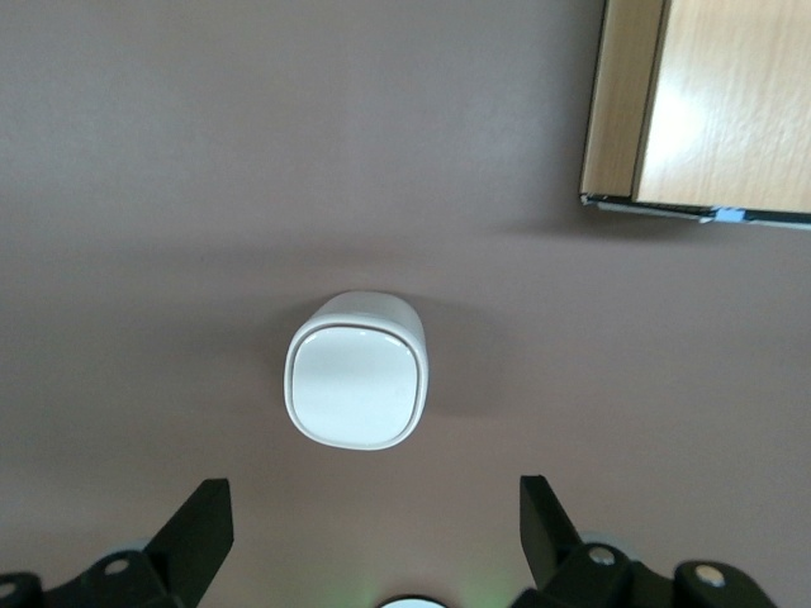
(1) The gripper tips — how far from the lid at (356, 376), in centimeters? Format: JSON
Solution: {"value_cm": 29.9}
